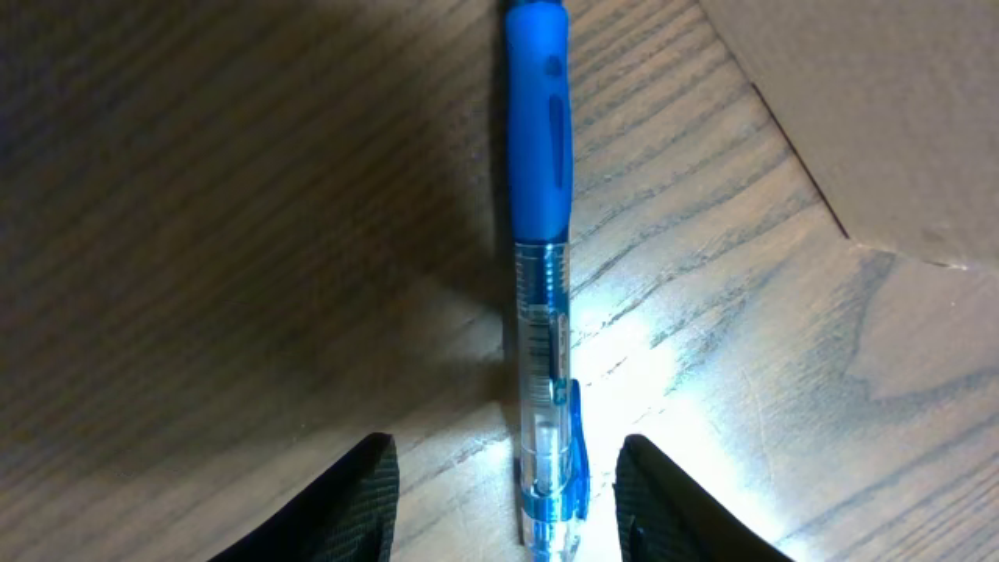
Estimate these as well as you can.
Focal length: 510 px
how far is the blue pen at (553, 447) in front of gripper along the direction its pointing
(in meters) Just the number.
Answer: 0.008
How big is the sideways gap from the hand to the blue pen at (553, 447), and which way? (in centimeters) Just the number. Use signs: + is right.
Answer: +1.1
